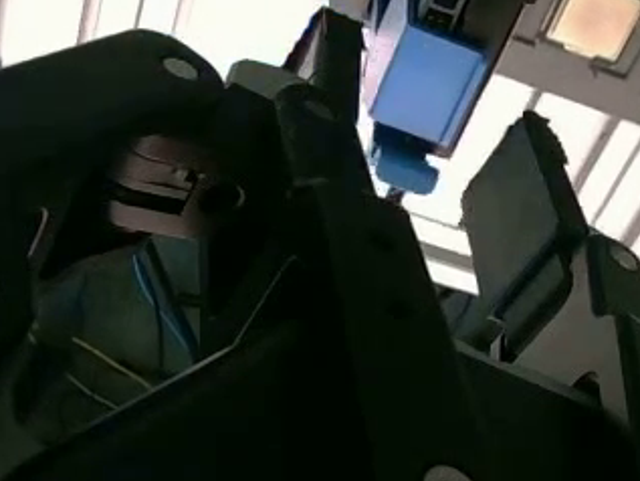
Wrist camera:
Which one's further back, the point at [265, 348] or the point at [538, 241]?
A. the point at [265, 348]
B. the point at [538, 241]
B
Give me the direct distance from the point at [406, 437] to the point at [340, 308].
16 mm.
Depth-wise, the point at [422, 298] or the point at [332, 5]: which comes first?
A. the point at [332, 5]
B. the point at [422, 298]
B
does the point at [406, 437] exceed 30 mm in distance from the camera
A. Yes
B. No
A
What's the z-distance of the point at [340, 308] from the camera?
A. 41 mm
B. 81 mm
B
Please tell me the depth of the point at [124, 130] as seen from the camera.
A. 97 mm
B. 65 mm
C. 146 mm
A
What's the length of the vector from the point at [422, 298] to the point at [332, 5]?
A. 146 mm
B. 491 mm
C. 268 mm
C
